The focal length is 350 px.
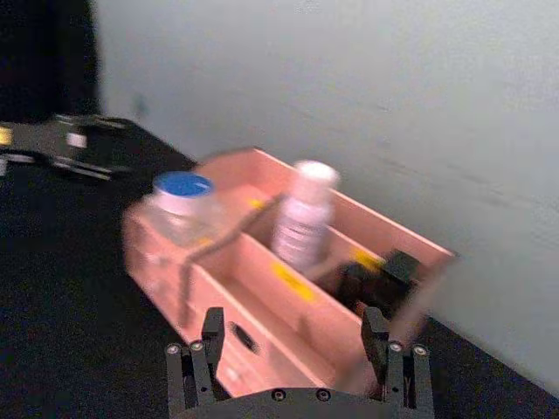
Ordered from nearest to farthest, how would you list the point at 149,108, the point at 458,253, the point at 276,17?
the point at 458,253
the point at 276,17
the point at 149,108

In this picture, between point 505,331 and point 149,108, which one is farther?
point 149,108

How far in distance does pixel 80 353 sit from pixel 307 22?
470 mm

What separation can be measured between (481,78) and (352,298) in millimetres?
256

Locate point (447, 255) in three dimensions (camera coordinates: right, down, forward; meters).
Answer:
(0.154, 0.041, 0.310)

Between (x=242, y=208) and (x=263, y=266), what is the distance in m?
0.12

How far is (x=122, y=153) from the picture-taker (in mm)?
709

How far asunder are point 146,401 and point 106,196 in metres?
0.36

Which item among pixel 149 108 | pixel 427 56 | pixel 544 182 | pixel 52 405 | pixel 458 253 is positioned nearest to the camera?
pixel 52 405

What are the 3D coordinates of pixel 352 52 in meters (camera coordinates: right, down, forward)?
(0.094, -0.197, 0.429)

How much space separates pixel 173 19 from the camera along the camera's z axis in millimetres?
659

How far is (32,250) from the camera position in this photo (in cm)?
42.2

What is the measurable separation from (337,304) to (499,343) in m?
0.26

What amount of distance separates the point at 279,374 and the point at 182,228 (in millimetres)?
162

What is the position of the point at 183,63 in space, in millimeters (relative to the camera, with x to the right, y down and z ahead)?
(-184, -289, 674)

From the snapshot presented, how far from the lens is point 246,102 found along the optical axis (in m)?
0.58

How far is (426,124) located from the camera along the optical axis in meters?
0.39

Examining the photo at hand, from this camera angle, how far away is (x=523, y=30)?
31.0 centimetres

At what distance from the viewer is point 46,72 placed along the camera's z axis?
87.0cm

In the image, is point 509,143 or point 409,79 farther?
point 409,79

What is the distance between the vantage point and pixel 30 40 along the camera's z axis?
2.676ft

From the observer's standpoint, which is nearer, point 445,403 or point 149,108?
point 445,403

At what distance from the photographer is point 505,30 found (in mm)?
319
